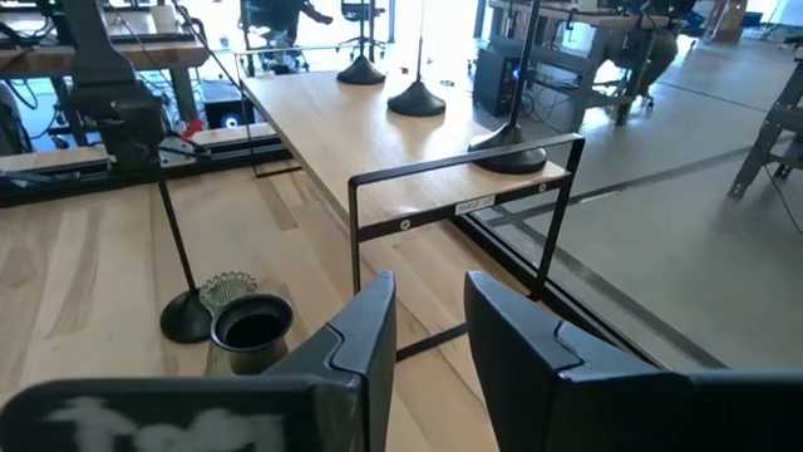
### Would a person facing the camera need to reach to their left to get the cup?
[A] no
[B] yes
[A] no

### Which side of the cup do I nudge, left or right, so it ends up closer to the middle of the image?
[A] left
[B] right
[A] left

